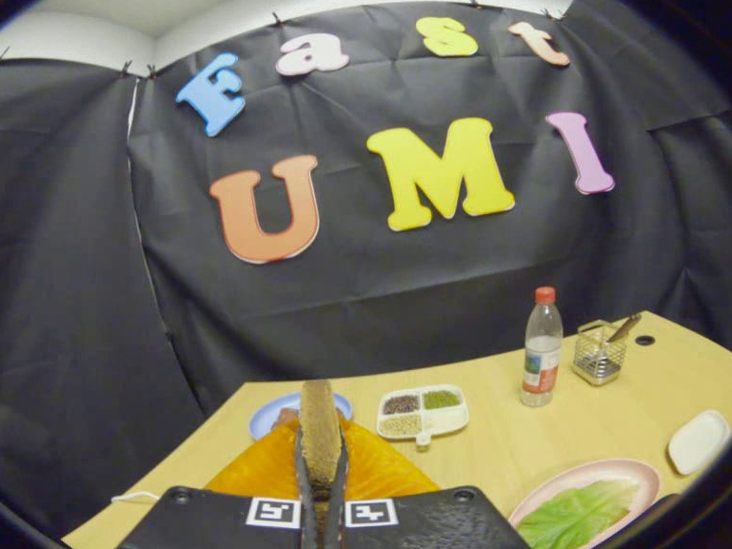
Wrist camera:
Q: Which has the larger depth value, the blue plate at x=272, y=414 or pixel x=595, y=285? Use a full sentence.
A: Between the blue plate at x=272, y=414 and pixel x=595, y=285, the object deeper in the scene is pixel x=595, y=285.
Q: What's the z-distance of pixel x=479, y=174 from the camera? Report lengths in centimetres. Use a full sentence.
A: The distance from the camera to pixel x=479, y=174 is 76.3cm.
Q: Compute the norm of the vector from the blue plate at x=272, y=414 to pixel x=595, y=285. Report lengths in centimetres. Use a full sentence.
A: The distance of the blue plate at x=272, y=414 from pixel x=595, y=285 is about 98.5cm.
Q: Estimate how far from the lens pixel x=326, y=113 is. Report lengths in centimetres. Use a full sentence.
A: By my estimate, pixel x=326, y=113 is 76.0cm from the camera.
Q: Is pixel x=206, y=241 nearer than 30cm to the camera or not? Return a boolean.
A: false
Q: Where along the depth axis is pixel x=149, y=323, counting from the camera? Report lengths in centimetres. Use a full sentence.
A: From the viewpoint of this photo, pixel x=149, y=323 is 70.8cm away.
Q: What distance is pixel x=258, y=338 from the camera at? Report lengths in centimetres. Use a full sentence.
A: Pixel x=258, y=338 lies at roughly 80.5cm from the camera.
